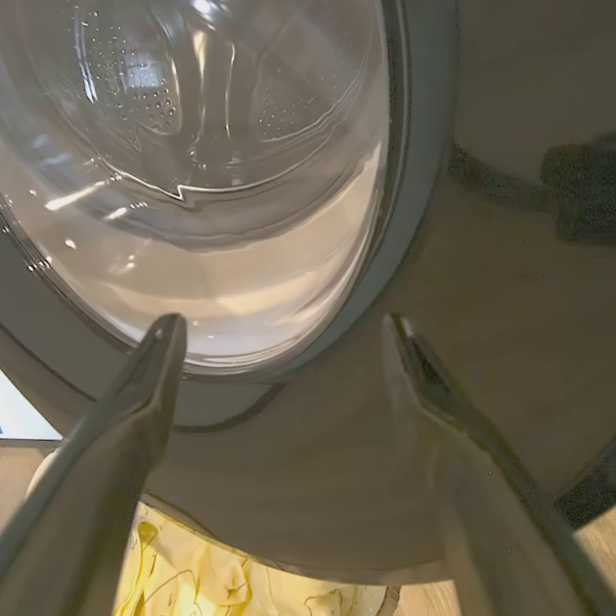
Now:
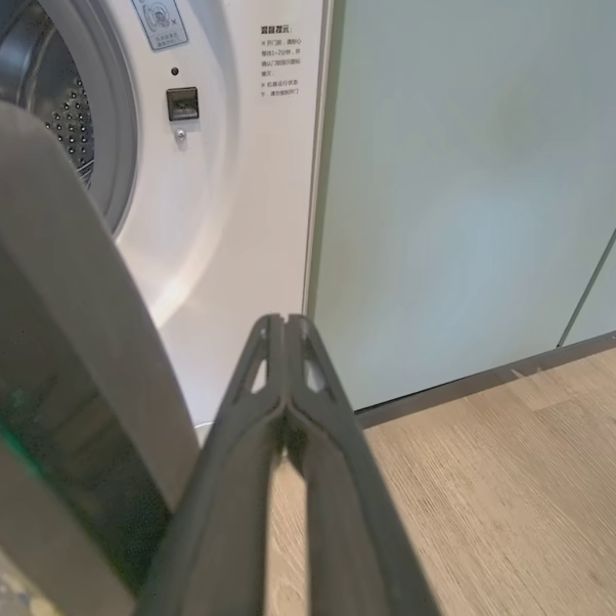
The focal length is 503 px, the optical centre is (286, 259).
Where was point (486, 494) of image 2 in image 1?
out of view
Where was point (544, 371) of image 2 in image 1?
out of view
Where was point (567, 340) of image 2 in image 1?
out of view
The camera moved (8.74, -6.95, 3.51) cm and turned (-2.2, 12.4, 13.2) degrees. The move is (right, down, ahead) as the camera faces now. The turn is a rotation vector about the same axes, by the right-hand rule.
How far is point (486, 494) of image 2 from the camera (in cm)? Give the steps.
Same point in image 1: out of view, so can't triangulate
Depth ≈ 64.1 cm
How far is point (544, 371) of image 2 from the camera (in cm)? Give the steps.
Same point in image 1: out of view, so can't triangulate
Depth ≈ 82.5 cm
